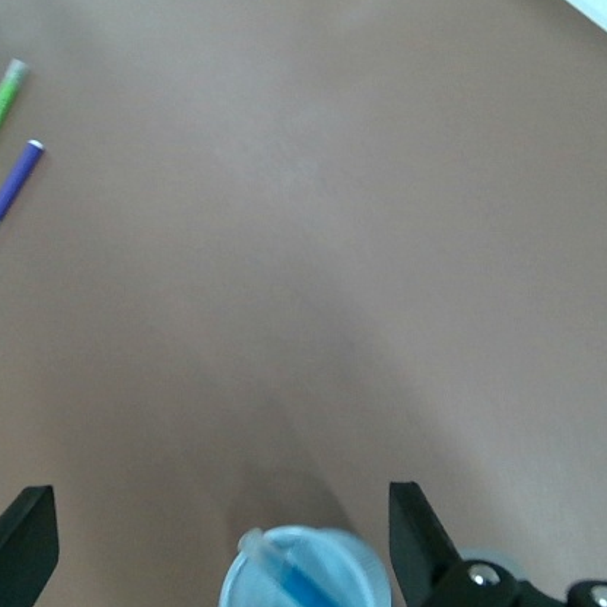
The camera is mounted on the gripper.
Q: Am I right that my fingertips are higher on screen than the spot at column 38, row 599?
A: yes
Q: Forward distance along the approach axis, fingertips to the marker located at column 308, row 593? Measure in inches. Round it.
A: 6 inches
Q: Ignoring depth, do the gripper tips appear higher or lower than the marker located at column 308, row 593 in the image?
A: higher
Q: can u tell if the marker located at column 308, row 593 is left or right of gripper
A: right
